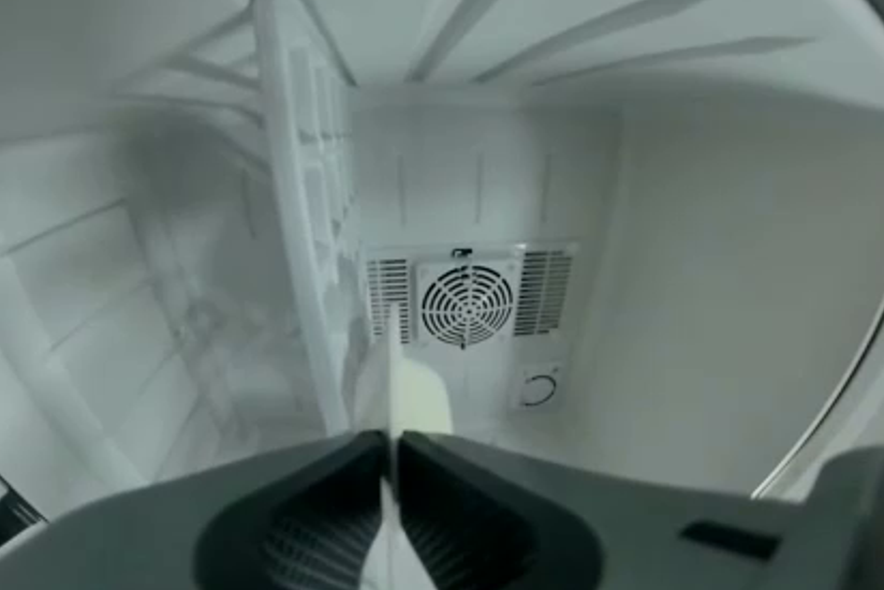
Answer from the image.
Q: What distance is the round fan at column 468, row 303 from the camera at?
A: I'd say 27.4 cm.
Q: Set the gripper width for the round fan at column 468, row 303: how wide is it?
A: Somewhere near 8.2 cm.
